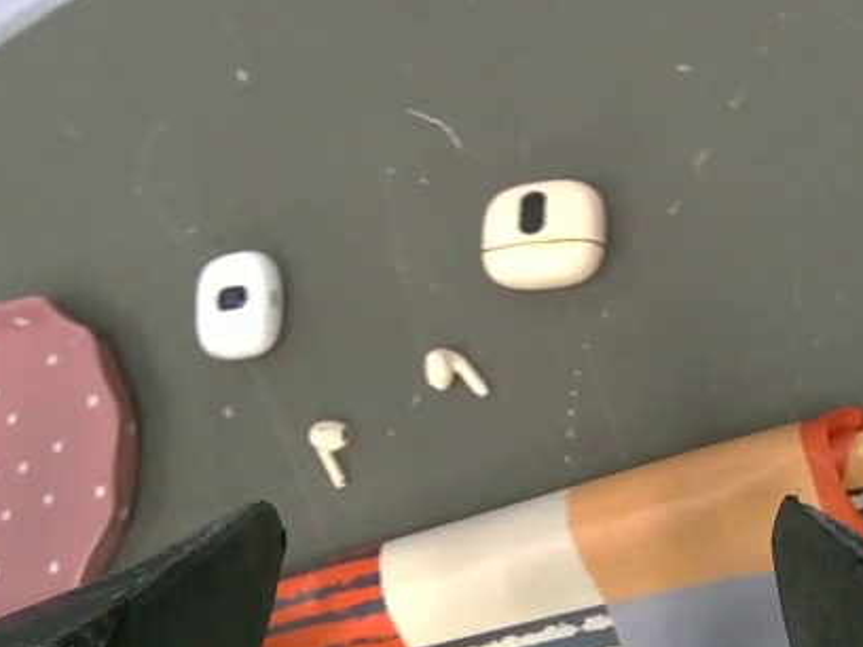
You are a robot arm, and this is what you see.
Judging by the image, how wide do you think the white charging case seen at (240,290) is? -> 4.5 centimetres
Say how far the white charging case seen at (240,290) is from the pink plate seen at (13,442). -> 19.2 centimetres
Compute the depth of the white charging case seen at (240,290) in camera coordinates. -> 40.4 centimetres
